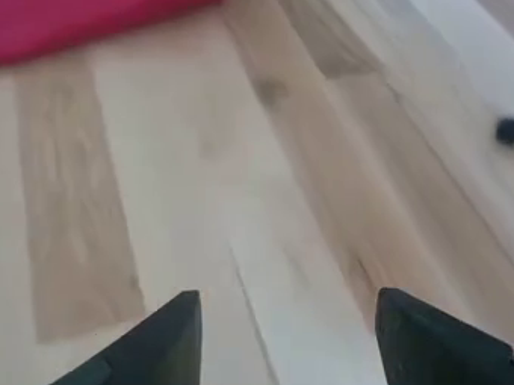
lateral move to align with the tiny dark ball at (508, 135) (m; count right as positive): +0.129
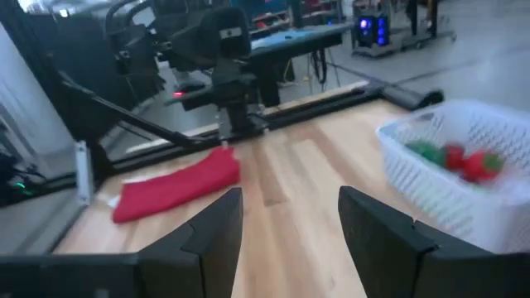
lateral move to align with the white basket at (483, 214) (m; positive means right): +0.190
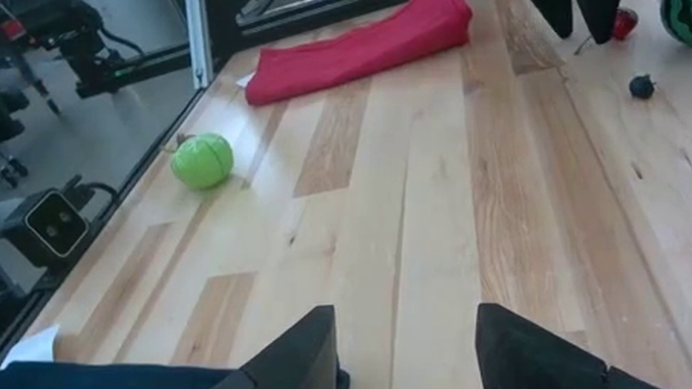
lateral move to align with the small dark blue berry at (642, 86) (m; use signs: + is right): +0.176
